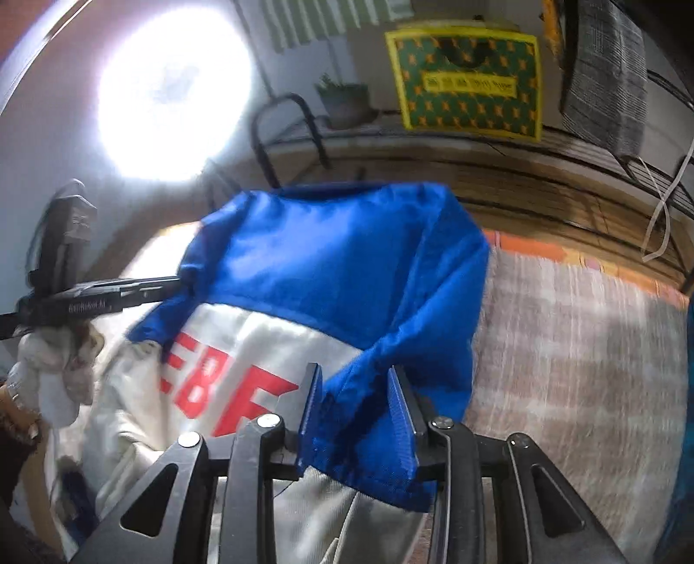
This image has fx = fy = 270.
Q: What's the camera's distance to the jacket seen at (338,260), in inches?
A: 6.7 in.
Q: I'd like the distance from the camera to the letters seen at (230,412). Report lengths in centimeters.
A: 13.8 cm.
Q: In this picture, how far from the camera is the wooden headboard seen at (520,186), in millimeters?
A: 677 mm.
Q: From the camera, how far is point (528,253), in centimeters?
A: 16.9 cm.
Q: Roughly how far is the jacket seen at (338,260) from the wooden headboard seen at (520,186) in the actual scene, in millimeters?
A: 833 mm.
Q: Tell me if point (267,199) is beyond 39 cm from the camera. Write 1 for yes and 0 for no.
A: 0
